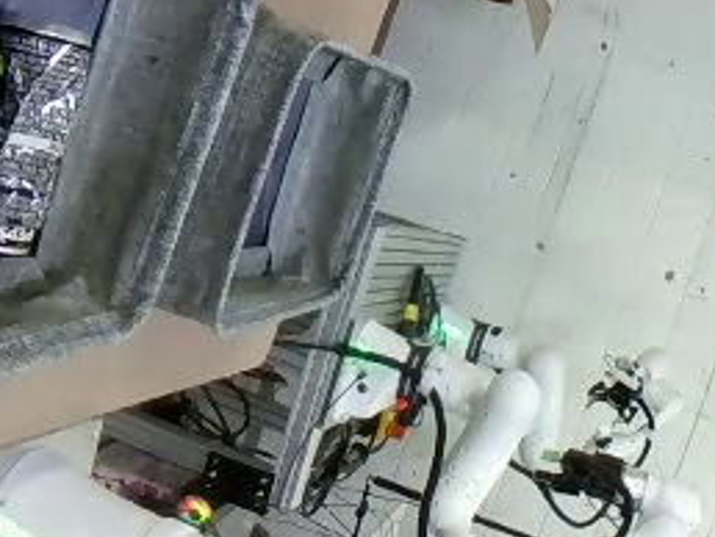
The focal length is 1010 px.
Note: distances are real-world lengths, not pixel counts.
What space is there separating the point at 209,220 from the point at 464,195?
3.123 m

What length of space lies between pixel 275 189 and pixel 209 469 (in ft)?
4.376

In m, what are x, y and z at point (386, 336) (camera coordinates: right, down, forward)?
(0.058, 0.137, 2.042)

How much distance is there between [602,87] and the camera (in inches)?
141.53

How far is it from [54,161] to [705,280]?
334.4 centimetres

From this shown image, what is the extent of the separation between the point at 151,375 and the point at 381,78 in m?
0.336

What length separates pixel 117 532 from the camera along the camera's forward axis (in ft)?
2.866

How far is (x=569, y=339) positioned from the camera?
12.009 feet

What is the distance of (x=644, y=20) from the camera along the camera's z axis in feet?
11.622

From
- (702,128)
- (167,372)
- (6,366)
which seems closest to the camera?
(6,366)

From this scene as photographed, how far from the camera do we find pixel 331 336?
1932 millimetres

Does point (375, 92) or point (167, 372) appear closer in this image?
point (167, 372)

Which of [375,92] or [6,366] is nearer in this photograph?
[6,366]

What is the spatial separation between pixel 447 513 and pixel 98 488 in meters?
1.138

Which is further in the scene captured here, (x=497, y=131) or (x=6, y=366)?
(x=497, y=131)

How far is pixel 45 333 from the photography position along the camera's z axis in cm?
51.5

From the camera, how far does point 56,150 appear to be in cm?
48.5

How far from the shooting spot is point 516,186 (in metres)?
3.696

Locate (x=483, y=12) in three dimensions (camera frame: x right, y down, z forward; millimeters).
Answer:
(461, -970, 3704)

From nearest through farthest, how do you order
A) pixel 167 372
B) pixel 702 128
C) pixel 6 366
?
pixel 6 366 < pixel 167 372 < pixel 702 128

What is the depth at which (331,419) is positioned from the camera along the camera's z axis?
6.615 ft

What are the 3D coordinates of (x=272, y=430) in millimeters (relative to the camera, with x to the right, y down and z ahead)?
(-196, 366, 2270)

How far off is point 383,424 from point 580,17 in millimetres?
2075
